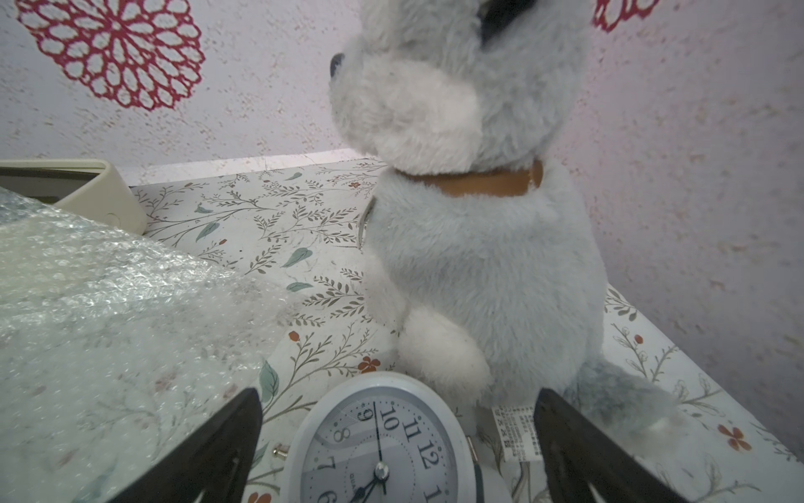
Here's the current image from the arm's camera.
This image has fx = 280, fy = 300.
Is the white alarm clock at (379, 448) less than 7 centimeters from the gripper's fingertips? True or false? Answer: True
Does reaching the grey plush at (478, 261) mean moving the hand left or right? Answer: Right
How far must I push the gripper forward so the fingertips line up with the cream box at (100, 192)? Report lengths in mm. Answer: Approx. 180 millimeters
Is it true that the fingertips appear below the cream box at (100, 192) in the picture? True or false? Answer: True
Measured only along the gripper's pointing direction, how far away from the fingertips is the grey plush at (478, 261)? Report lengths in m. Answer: Approx. 0.051 meters
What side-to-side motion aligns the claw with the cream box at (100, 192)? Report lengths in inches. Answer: Left: 10.6 inches
